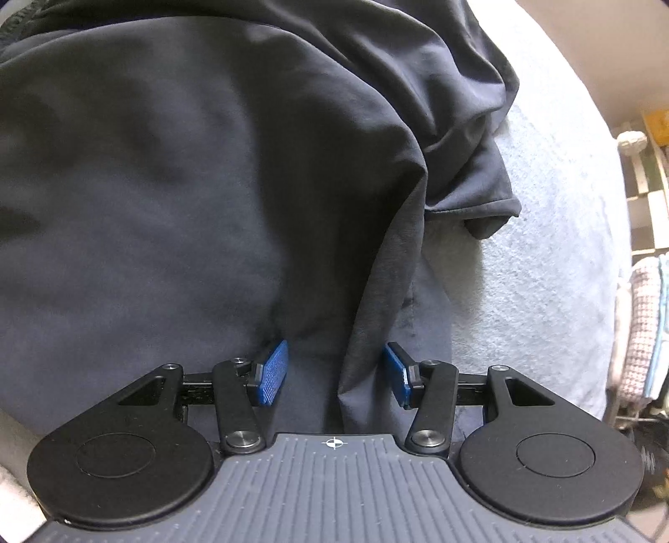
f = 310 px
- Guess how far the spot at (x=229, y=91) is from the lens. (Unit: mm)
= 130
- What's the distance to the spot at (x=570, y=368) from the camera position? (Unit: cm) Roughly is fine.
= 29
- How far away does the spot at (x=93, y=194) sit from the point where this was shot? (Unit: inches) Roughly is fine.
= 4
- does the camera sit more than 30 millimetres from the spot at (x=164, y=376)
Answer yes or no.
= Yes
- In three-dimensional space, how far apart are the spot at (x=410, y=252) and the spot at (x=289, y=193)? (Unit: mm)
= 64
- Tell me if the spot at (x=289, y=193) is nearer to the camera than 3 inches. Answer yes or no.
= No
